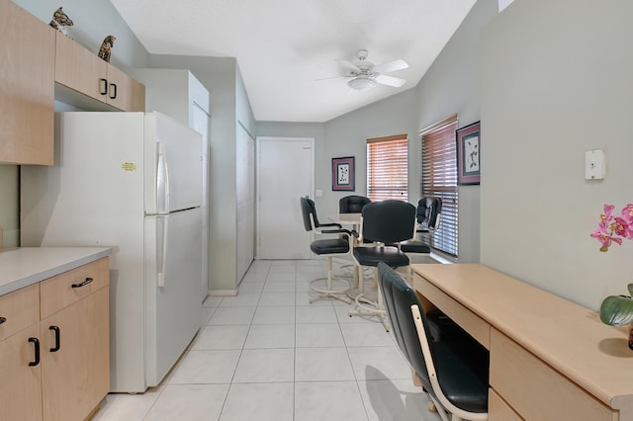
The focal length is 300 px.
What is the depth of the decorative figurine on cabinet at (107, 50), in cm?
217.4
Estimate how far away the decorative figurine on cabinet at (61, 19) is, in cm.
177.4
